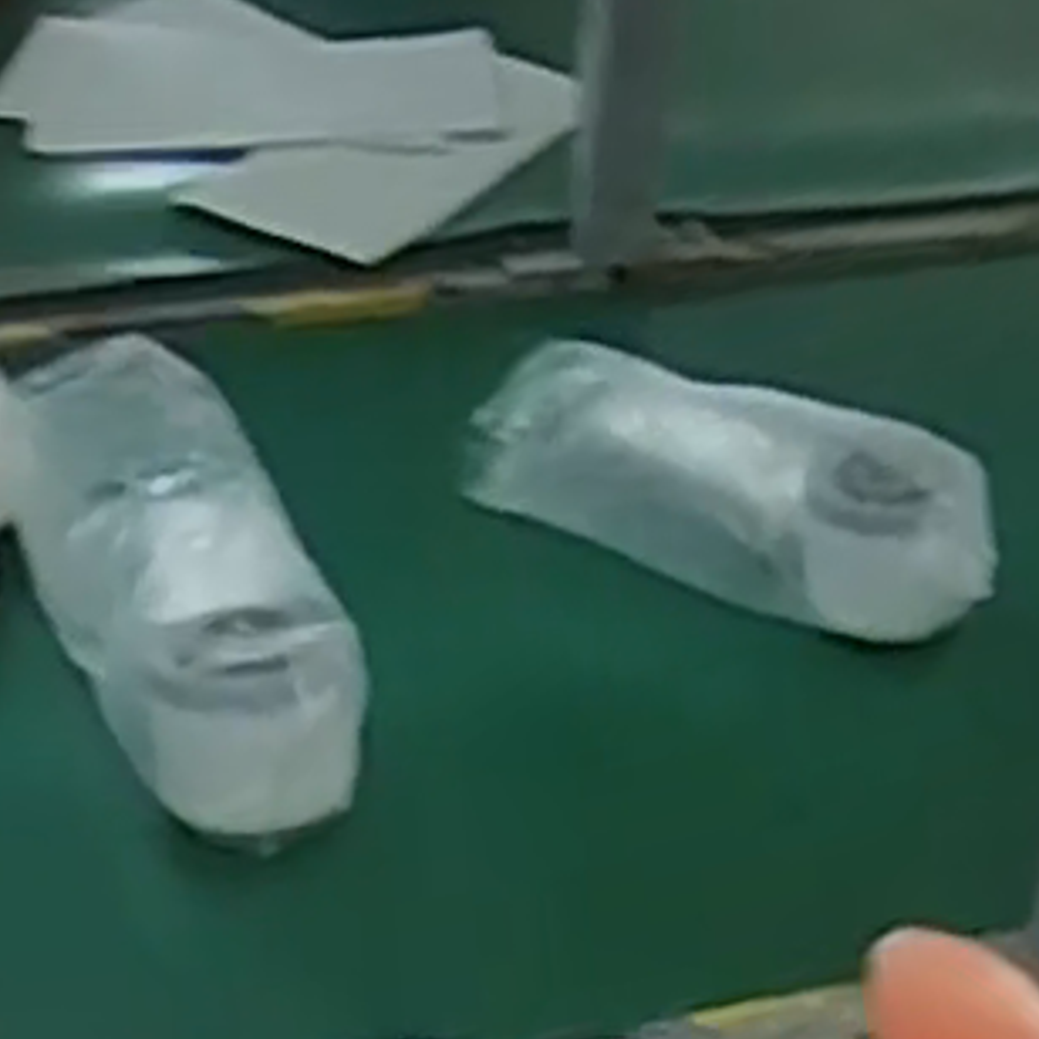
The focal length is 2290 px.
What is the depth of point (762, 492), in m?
0.778
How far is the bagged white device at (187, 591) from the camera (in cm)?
73.9
